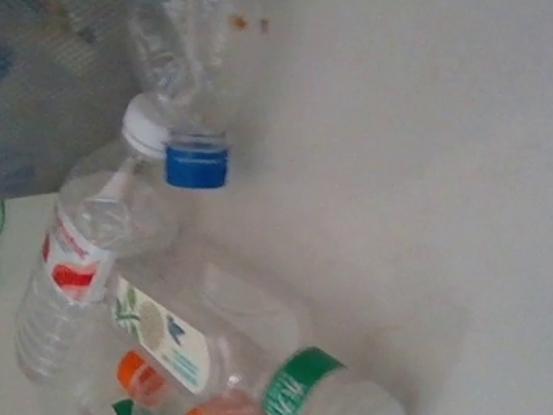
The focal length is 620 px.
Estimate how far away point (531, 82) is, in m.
0.207
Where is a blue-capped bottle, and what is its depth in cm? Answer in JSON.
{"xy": [198, 5], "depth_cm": 25.2}
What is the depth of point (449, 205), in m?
0.237
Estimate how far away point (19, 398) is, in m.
0.621
